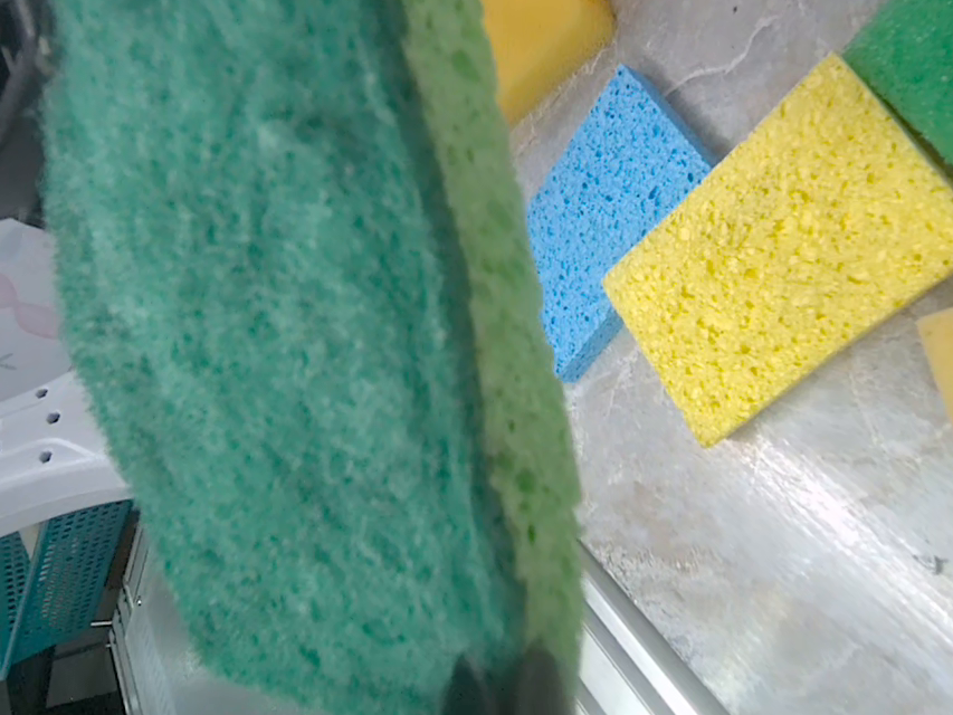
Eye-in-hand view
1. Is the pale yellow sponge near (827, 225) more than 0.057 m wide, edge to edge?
yes
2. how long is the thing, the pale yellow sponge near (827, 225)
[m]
0.119 m
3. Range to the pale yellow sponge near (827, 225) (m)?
0.255 m
